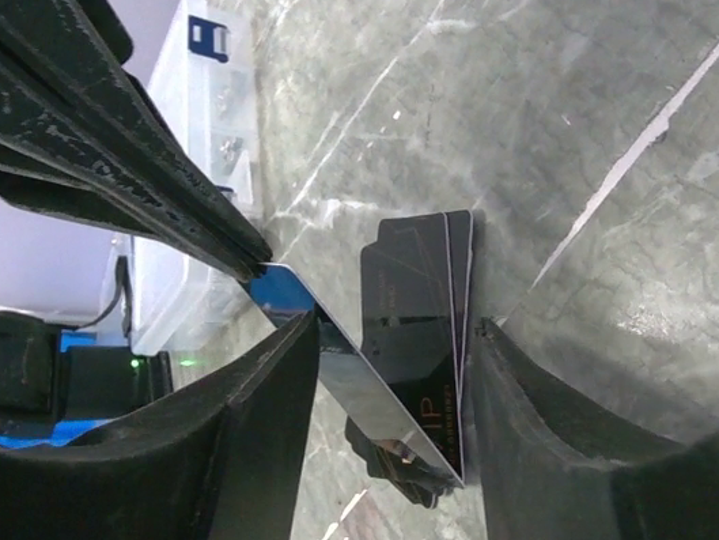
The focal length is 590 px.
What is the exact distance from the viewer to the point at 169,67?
1.298 ft

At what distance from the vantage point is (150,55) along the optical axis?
2.042 ft

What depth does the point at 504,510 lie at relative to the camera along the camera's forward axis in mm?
94

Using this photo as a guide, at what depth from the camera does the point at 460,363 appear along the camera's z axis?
7.09 inches

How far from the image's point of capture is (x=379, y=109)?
244 millimetres

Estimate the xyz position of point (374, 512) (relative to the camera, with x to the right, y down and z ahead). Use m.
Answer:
(0.006, 0.089, 0.219)

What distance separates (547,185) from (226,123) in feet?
0.790

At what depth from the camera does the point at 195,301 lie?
333 mm

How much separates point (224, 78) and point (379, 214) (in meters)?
0.184

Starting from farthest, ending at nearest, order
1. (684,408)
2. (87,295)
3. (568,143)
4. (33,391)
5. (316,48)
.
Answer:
(87,295) > (33,391) > (316,48) > (568,143) > (684,408)

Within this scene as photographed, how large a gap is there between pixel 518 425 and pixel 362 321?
5.66 inches

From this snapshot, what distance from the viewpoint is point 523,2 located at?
174 millimetres

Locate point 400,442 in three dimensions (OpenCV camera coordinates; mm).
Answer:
(13, 55, 187)

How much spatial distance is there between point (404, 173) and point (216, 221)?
0.095 meters

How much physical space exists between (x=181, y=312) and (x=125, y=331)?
0.241 metres

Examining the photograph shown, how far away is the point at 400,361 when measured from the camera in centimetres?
20.0

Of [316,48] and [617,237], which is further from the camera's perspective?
[316,48]

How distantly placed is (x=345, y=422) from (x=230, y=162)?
0.172 meters

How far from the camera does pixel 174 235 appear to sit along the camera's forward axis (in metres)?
0.148

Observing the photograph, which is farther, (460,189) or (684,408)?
(460,189)

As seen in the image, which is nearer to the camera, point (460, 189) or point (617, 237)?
point (617, 237)

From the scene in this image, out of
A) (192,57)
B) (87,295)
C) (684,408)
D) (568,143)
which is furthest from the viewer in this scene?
(87,295)

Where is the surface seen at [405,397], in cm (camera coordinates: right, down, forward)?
(1.5, 4.2, 19.4)
